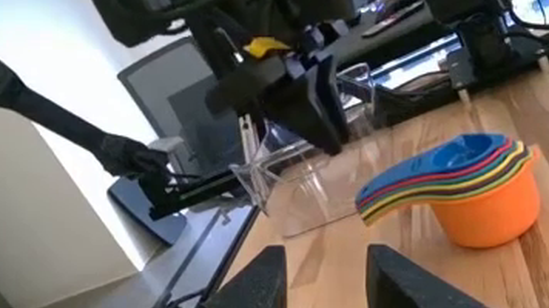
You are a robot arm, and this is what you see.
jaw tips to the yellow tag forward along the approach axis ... 28.4 centimeters
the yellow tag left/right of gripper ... left
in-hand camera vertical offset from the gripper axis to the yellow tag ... up 2.0 centimeters
